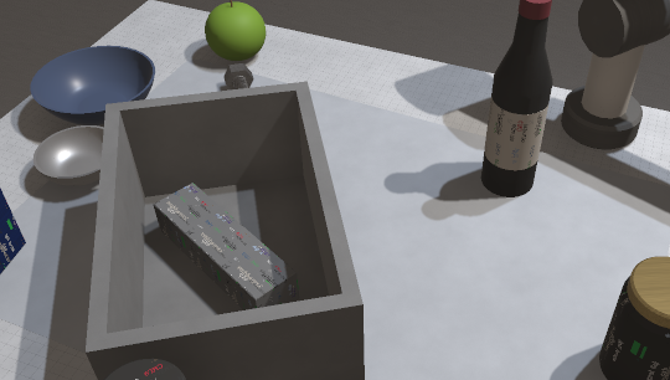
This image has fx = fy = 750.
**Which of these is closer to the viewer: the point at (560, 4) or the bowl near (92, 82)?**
the bowl near (92, 82)

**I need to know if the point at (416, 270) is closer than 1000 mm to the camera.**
yes

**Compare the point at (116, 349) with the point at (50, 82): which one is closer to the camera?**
the point at (116, 349)

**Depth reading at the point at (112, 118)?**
approximately 749 mm

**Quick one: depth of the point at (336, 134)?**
approximately 911 mm

